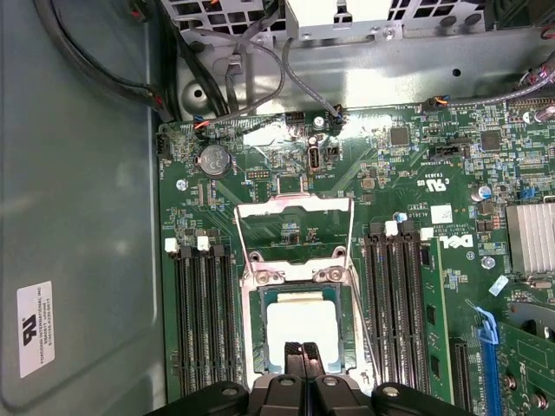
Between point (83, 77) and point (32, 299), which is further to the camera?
point (83, 77)

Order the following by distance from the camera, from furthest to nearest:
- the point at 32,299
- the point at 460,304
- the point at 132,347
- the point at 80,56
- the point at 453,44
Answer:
the point at 453,44
the point at 460,304
the point at 132,347
the point at 80,56
the point at 32,299

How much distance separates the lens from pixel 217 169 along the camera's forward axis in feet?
0.737

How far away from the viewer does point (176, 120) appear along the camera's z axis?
24.5 centimetres

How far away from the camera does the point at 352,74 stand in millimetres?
243

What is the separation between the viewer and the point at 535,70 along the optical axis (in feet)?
0.714

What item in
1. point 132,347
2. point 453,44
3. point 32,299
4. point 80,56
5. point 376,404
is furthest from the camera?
point 453,44

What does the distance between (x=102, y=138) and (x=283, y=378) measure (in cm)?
14.4

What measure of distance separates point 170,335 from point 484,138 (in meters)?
0.242

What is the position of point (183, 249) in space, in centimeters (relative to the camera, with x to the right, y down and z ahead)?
(-5.7, 2.2, 21.0)

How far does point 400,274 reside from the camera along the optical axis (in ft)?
0.706

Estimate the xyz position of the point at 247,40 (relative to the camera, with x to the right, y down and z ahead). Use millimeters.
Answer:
(-21, -122, 242)

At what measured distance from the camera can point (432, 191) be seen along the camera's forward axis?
0.221 meters

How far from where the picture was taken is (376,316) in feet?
0.708

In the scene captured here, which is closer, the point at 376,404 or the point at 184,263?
the point at 376,404

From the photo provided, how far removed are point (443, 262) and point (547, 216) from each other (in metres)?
0.067

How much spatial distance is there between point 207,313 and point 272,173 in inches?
3.95

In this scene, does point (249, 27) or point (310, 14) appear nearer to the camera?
point (310, 14)

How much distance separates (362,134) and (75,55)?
6.49 inches

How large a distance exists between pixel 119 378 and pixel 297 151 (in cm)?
16.6

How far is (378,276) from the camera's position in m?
0.217

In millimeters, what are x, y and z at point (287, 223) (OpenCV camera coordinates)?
(7, 7, 225)

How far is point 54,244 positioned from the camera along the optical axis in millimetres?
133
